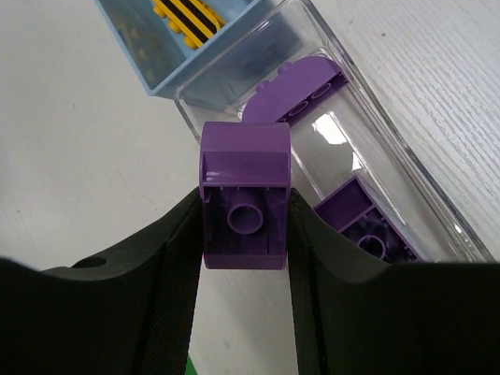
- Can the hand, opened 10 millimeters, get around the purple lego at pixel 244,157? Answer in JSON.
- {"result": false}
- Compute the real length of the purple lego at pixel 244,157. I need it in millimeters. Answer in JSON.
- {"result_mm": 56}
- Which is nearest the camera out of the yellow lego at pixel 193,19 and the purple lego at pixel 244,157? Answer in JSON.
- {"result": "purple lego"}
